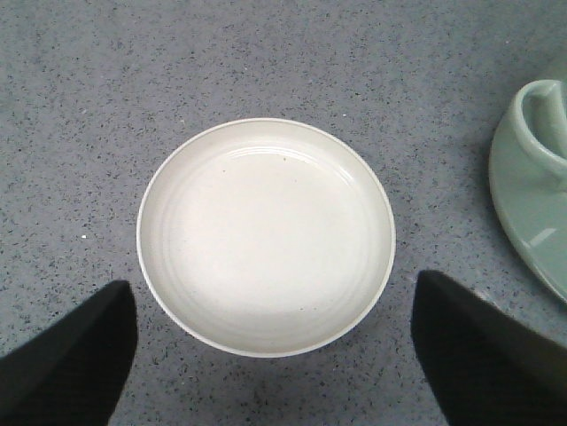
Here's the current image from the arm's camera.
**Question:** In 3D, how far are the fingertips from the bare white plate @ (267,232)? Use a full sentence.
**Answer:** The gap from the gripper tips to the bare white plate @ (267,232) is around 22.7 cm.

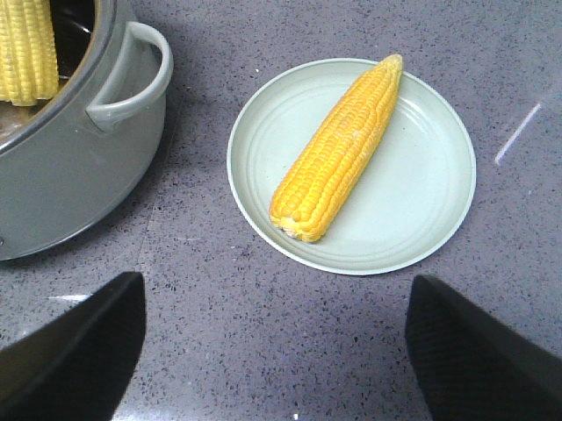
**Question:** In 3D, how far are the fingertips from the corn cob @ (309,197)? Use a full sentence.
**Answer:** The gap from the gripper tips to the corn cob @ (309,197) is around 19.0 cm.

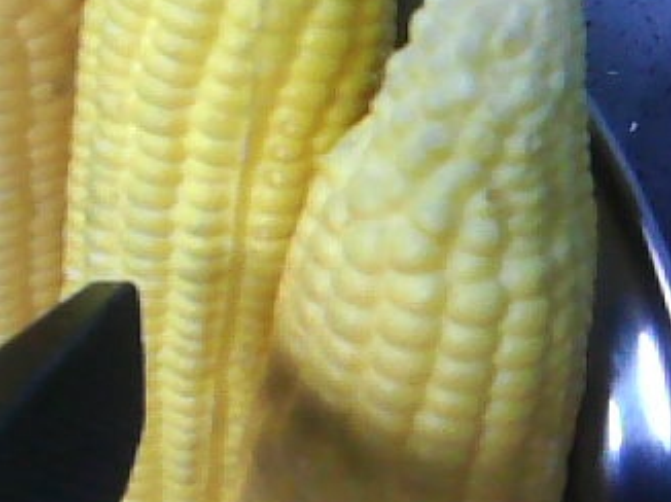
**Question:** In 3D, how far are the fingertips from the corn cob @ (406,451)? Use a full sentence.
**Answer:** The gap from the gripper tips to the corn cob @ (406,451) is around 1.6 cm.

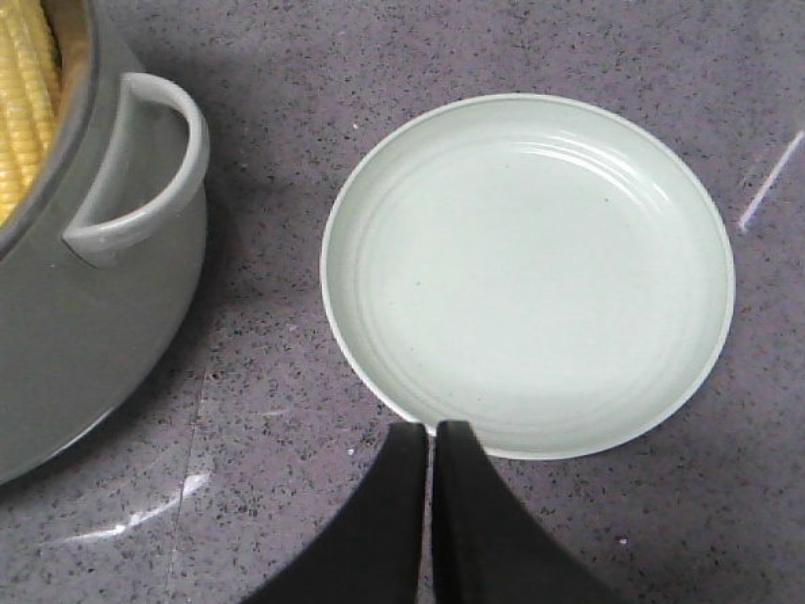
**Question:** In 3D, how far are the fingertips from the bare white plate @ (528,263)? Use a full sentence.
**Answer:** The gap from the gripper tips to the bare white plate @ (528,263) is around 23.3 cm.

